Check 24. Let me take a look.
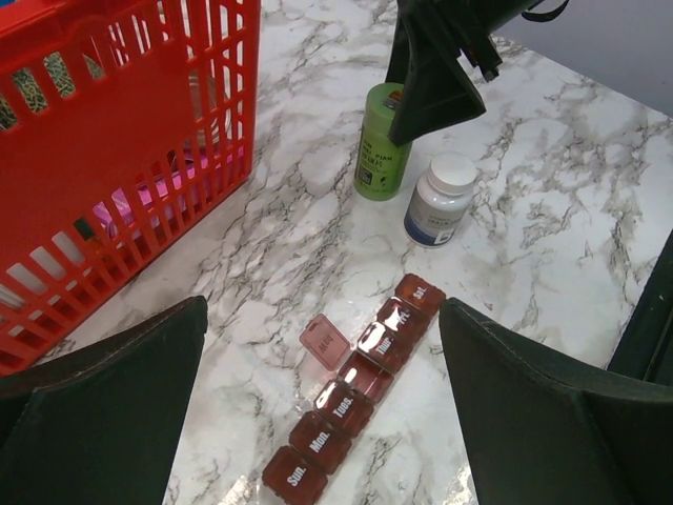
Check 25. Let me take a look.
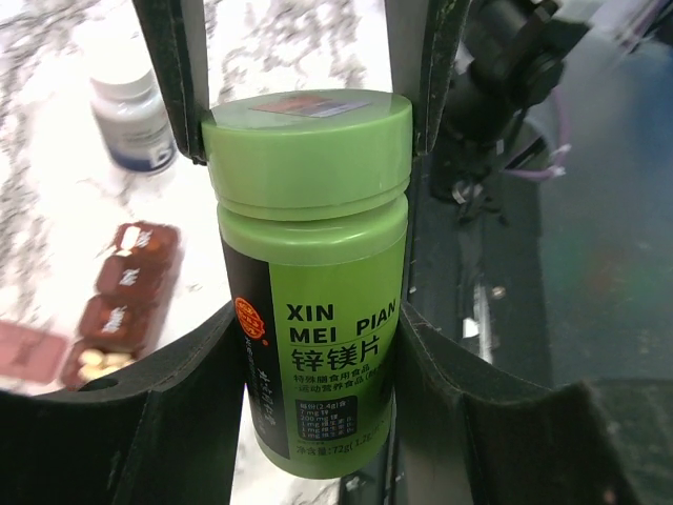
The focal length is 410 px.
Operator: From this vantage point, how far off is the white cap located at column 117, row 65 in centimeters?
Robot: ~25.6 cm
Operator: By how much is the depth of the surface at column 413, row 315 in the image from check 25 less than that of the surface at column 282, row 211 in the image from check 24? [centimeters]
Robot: 28.9 cm
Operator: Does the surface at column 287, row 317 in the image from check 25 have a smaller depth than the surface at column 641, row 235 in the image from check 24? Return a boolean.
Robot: True
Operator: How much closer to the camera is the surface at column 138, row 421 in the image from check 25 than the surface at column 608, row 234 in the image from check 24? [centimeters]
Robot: 36.6 cm
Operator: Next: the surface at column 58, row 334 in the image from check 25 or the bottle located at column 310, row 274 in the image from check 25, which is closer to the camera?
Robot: The bottle located at column 310, row 274 in the image from check 25
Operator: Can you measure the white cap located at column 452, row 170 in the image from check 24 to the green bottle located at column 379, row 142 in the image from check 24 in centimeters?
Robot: ~7.0 cm
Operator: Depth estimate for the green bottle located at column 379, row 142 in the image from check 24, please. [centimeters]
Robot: ~36.5 cm
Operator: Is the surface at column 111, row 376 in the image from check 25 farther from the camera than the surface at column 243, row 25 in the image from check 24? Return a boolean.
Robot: False
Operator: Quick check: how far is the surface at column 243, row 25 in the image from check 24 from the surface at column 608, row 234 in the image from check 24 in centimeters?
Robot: ~40.4 cm
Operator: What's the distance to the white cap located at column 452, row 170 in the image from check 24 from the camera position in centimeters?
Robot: ~34.0 cm
